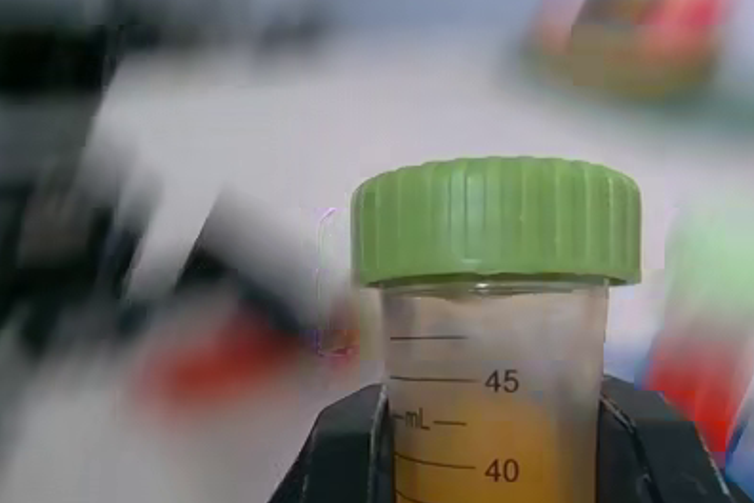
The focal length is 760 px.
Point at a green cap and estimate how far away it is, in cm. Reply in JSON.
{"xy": [486, 216], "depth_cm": 7.8}
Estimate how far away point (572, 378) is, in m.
0.084
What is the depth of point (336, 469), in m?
0.078
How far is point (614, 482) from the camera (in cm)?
8.4
